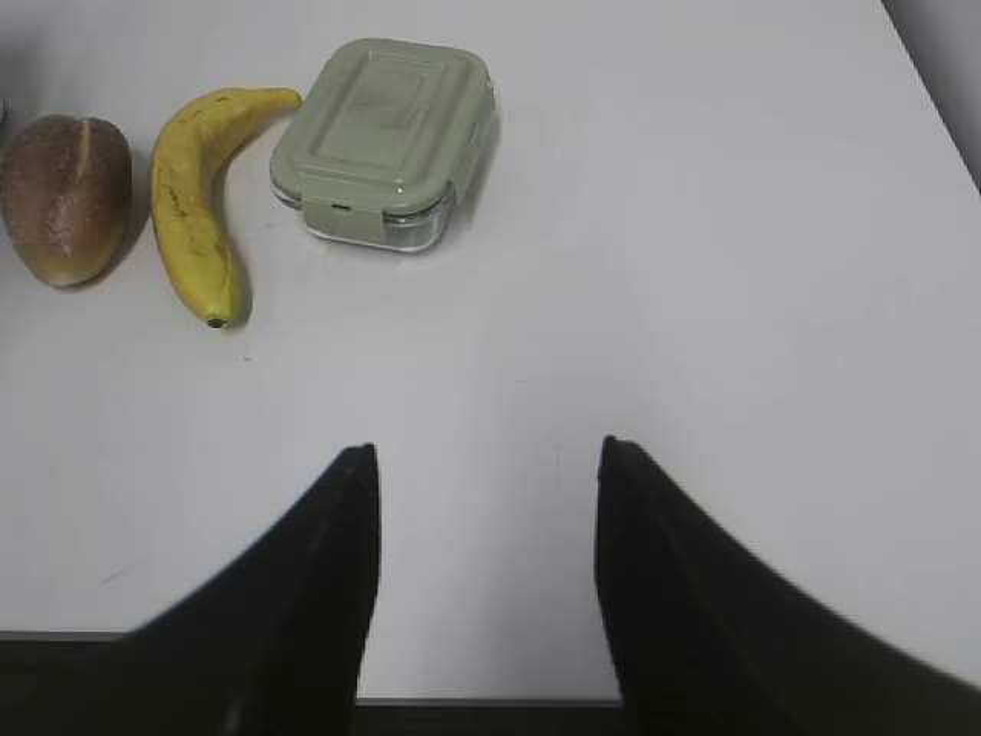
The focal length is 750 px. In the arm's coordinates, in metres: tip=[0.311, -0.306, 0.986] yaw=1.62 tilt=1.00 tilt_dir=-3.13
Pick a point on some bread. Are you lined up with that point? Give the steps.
Bread: pixel (63, 195)
Spot straight below the gripper: (444, 702)
Gap right in the picture ≈ -0.209 m
Gap up in the picture ≈ 0.247 m
Picture right, in the arm's axes = (cos(yaw), sin(yaw)) = (cos(1.62), sin(1.62)) = (-0.049, 0.999)
Picture up, in the arm's axes = (-sin(yaw), cos(yaw)) = (-0.999, -0.049)
Move = gap right · picture right + gap up · picture up = -0.209 · (-0.049, 0.999) + 0.247 · (-0.999, -0.049) = (-0.237, -0.221) m
Goal = tip + move = (0.311, -0.306) + (-0.237, -0.221) = (0.074, -0.527) m
Distance to move = √((-0.237)² + (-0.221)²) = 0.324 m
Lined up (within 0.02 m)? 0.324 ≥ 0.02, so no
